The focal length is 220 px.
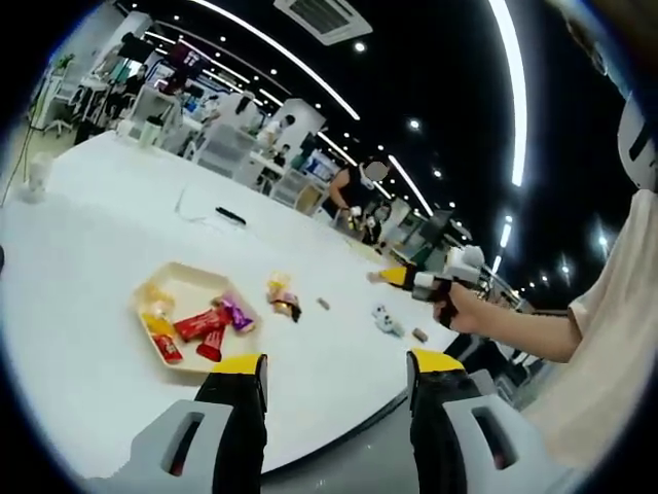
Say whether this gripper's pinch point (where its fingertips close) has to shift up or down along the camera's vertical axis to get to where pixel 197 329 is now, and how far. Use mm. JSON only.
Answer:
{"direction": "down", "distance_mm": 55}

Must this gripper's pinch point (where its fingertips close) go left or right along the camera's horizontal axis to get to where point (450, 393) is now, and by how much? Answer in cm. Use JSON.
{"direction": "right", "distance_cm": 4.7}

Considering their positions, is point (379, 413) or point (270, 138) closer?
point (379, 413)

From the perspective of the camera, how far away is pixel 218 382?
7.1 centimetres

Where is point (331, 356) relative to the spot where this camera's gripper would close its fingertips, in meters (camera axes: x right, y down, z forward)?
(0.000, 0.170, 0.301)

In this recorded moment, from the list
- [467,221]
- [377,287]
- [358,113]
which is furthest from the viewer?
[467,221]

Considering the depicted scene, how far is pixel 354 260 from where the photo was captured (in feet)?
4.13

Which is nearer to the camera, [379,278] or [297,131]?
[379,278]

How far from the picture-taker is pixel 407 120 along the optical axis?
11.429ft

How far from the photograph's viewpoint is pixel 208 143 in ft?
4.79

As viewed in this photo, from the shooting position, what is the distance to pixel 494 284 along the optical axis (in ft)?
14.69

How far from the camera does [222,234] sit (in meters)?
0.55

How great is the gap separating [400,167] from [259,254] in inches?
202.00

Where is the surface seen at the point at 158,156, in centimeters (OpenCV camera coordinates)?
(-74.1, -40.5, 64.0)

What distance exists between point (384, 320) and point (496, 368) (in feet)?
8.83

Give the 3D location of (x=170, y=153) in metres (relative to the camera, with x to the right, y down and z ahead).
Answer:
(-0.784, -0.474, 0.754)

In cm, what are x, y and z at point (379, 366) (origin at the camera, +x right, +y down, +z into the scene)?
(12.0, 29.1, 49.2)

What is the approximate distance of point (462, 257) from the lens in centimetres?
34.7

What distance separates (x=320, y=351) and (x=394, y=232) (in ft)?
16.89

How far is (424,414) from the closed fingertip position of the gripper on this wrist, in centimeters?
7.5

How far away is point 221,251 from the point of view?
0.48 m

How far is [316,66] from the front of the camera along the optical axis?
3.03m

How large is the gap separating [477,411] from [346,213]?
1.71 m

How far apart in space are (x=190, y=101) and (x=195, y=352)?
20.140 ft

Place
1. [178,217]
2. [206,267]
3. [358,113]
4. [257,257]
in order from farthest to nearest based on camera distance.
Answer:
1. [358,113]
2. [257,257]
3. [178,217]
4. [206,267]

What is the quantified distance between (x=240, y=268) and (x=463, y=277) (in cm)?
47.4

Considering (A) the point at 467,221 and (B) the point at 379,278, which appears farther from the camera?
(A) the point at 467,221
